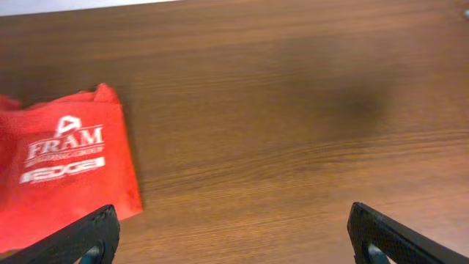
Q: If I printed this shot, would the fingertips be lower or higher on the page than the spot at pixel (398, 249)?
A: The fingertips are higher in the shot.
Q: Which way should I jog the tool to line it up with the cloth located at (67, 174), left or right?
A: Looks like left.
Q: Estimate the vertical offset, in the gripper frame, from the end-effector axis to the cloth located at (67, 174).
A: Go 12.2 cm down.
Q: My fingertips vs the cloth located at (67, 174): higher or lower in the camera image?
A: The fingertips are lower in the camera image.
